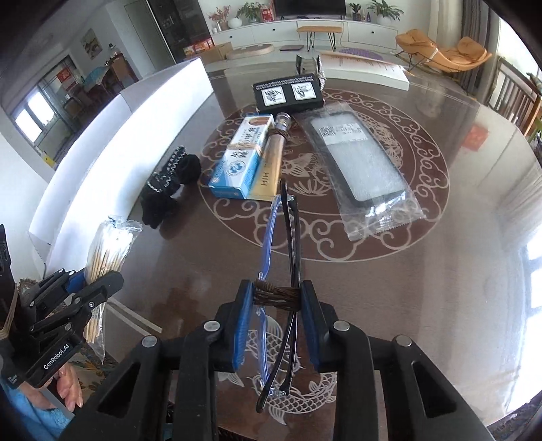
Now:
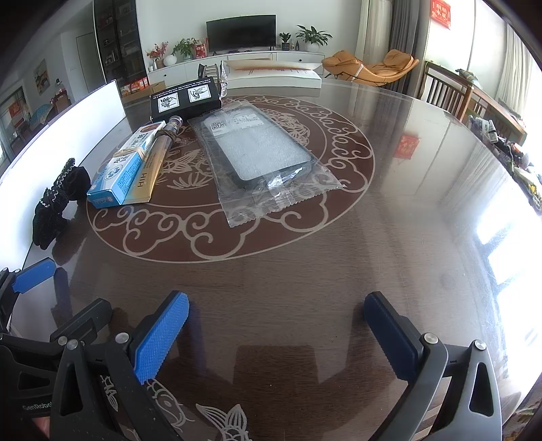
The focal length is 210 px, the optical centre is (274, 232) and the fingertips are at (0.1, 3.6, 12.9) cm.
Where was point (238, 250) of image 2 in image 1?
[351, 256]
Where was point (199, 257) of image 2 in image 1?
[324, 257]
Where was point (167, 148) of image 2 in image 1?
[282, 148]
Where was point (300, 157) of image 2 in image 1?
[397, 184]
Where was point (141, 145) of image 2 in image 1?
[257, 142]
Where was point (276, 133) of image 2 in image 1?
[379, 154]
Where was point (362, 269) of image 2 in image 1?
[425, 281]
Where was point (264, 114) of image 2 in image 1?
[364, 124]
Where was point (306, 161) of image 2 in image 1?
[401, 190]
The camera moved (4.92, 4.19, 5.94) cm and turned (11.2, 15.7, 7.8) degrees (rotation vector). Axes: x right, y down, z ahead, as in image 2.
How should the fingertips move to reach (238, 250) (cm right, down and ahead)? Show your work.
Same point in image 1: (351, 256)
Lens distortion: too large to triangulate
Depth ≈ 13.5 cm
Right of the camera = (x - centre x) × depth / focal length = (238 - 274) × 13.5 / 210 = -2.3 cm
Down from the camera = (y - centre y) × depth / focal length = (250 - 232) × 13.5 / 210 = 1.2 cm
From the fingertips = (right, down, depth) - fingertips = (-2.3, 1.2, 13.5) - (0.1, 3.6, 12.9) = (-2.4, -2.4, 0.6) cm
Between the fingers? no
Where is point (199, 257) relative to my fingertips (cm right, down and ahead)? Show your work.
Same point in image 1: (324, 257)
Lens distortion: small
Corrected for the turn = (324, 257) rotated by (-11.2, -15.7, -7.8) degrees = (272, 296)
Disparity in x = 272 - 199 = 73 px
Pixels from centre = 272 - 274 = -2 px
Depth = (focal length × move right - pixels from centre × move ahead) / disparity = (210 × 4.92 - (-2) × 5.94) / 73 = (1033.2 - (-11.88)) / 73 = 1045.08 / 73 = 14.3 cm
Right of the camera ≈ -5.3 cm
Down from the camera ≈ 1.8 cm
From the fingertips = (right, down, depth) - fingertips = (-5.3, 1.8, 14.3) - (0.1, 3.6, 12.9) = (-5.4, -1.8, 1.4) cm
Between the fingers? no
